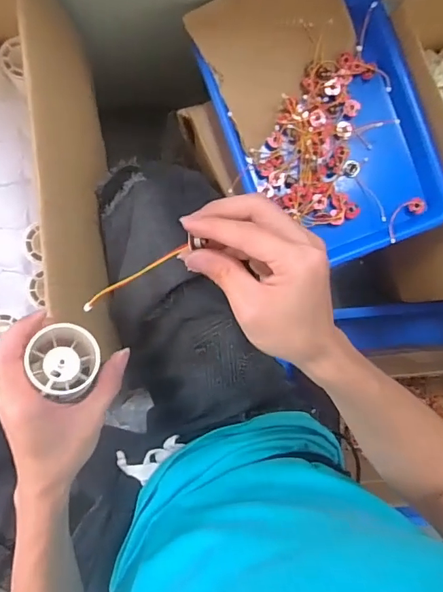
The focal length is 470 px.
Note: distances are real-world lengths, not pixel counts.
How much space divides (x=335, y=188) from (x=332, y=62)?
0.523ft

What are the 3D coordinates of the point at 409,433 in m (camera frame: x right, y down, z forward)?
(0.149, 0.109, 0.371)

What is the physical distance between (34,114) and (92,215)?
0.135 meters

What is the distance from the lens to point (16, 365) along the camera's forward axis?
1.090 feet

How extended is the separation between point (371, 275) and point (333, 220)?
254mm

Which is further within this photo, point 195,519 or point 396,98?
point 396,98

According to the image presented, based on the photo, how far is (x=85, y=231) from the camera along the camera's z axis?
534 mm

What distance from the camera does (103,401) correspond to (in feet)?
1.212

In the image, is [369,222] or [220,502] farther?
[369,222]

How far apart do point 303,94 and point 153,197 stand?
0.242 m

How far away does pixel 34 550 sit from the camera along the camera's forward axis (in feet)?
1.229

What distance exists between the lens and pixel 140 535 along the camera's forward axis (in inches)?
17.73

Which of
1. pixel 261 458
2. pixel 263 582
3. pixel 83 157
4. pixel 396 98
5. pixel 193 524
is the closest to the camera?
pixel 263 582

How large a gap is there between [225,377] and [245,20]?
433mm

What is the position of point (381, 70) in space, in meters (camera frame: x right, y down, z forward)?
(0.206, -0.290, 0.603)

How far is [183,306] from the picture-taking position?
53.9 cm

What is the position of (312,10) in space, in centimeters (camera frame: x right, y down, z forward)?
(11.2, -35.2, 57.9)

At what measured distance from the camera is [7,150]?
0.625m

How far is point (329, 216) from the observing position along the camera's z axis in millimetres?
602

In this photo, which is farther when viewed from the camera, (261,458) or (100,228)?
(100,228)

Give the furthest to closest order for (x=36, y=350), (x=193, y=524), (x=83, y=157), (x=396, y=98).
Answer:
1. (x=396, y=98)
2. (x=83, y=157)
3. (x=193, y=524)
4. (x=36, y=350)

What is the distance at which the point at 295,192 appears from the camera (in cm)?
59.0

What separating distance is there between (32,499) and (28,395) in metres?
0.092
